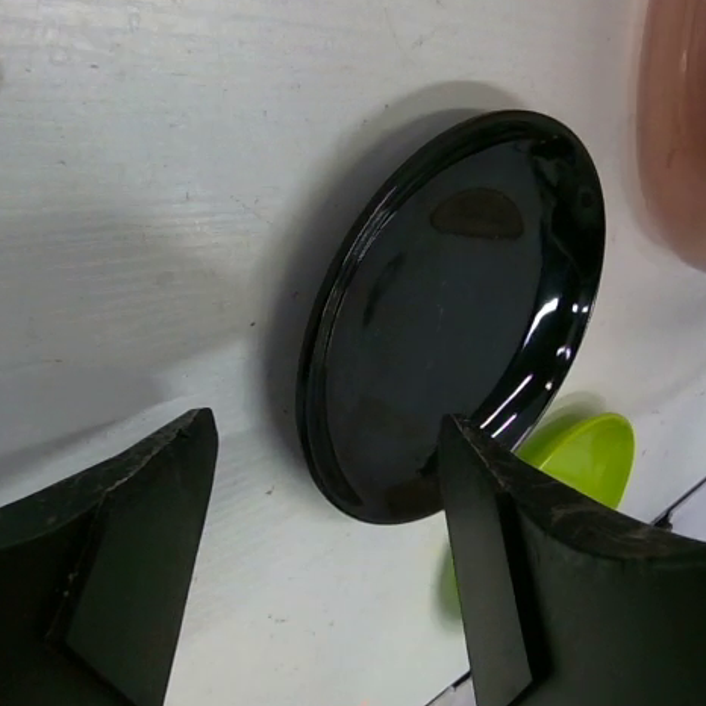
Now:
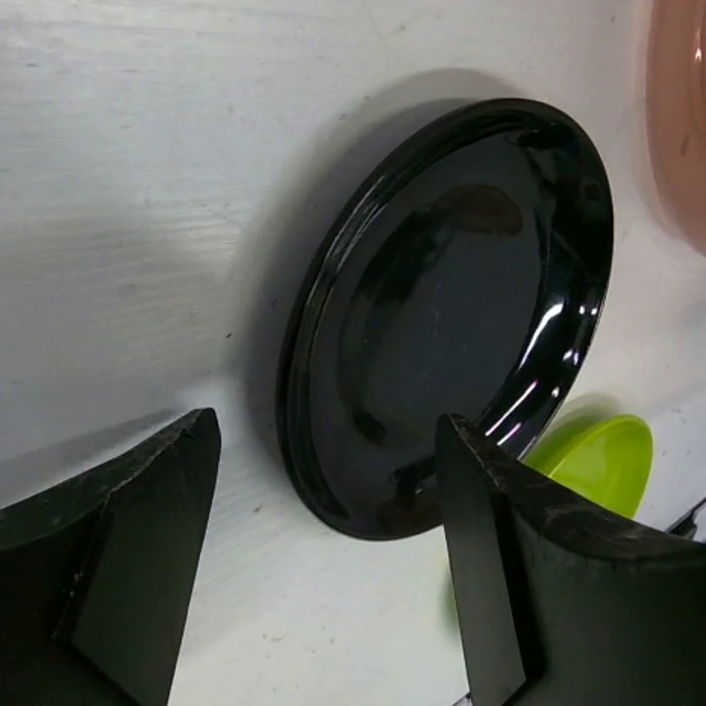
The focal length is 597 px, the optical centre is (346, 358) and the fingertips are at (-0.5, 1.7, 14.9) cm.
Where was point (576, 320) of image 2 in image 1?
[569, 318]
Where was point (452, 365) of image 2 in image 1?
[454, 358]
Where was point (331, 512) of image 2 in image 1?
[342, 495]
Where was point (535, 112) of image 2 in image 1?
[538, 124]
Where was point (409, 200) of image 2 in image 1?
[422, 204]
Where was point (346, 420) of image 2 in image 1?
[358, 407]
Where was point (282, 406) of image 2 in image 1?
[302, 391]
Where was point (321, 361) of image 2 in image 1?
[338, 350]
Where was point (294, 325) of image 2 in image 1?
[316, 314]
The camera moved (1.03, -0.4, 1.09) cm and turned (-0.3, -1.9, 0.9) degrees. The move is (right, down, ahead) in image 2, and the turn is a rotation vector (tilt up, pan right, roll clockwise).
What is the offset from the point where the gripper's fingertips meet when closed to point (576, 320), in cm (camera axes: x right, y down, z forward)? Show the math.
In image 1: (569, 318)
Lens distortion: small
Corrected for the turn = (569, 318) rotated by (0.3, 1.9, -0.9) degrees = (591, 311)
Shift in x = 591 - 576 = 15 px
Pixels from centre = 591 - 346 = 245 px
Depth = (focal length × move right - pixels from centre × move ahead) / shift = (597 × 1.03 - 245 × 1.09) / 15 = (614.91 - 267.05) / 15 = 347.86 / 15 = 23.2 cm
Right of the camera = (x - centre x) × depth / focal length = (576 - 346) × 23.2 / 597 = 8.9 cm
Down from the camera = (y - centre y) × depth / focal length = (320 - 358) × 23.2 / 597 = -1.5 cm
Offset = (right, down, depth) - fingertips = (8.9, -1.5, 23.2) - (-0.5, 1.7, 14.9) = (9.4, -3.2, 8.3) cm
Would the fingertips close on that exact spot? no
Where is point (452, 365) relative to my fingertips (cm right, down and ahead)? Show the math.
In image 1: (454, 358)
Lens distortion: small
Corrected for the turn = (454, 358) rotated by (0.3, 1.9, -0.9) degrees = (475, 353)
Shift in x = 475 - 452 = 23 px
Pixels from centre = 475 - 346 = 129 px
Depth = (focal length × move right - pixels from centre × move ahead) / shift = (597 × 1.03 - 129 × 1.09) / 23 = (614.91 - 140.61) / 23 = 474.3 / 23 = 20.6 cm
Right of the camera = (x - centre x) × depth / focal length = (452 - 346) × 20.6 / 597 = 3.7 cm
Down from the camera = (y - centre y) × depth / focal length = (365 - 358) × 20.6 / 597 = 0.2 cm
Offset = (right, down, depth) - fingertips = (3.7, 0.2, 20.6) - (-0.5, 1.7, 14.9) = (4.2, -1.5, 5.7) cm
Would the fingertips close on that exact spot? no
